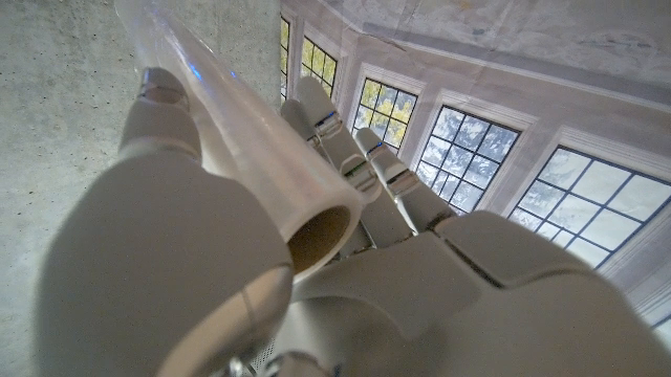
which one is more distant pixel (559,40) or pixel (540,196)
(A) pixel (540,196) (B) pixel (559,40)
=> (A) pixel (540,196)
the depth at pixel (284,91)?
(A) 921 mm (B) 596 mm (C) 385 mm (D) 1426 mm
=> (A) 921 mm
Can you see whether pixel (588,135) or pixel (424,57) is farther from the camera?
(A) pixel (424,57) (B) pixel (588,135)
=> (A) pixel (424,57)
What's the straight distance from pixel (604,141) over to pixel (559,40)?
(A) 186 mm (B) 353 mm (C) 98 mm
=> (A) 186 mm
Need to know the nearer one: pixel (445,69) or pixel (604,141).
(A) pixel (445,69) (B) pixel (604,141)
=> (B) pixel (604,141)
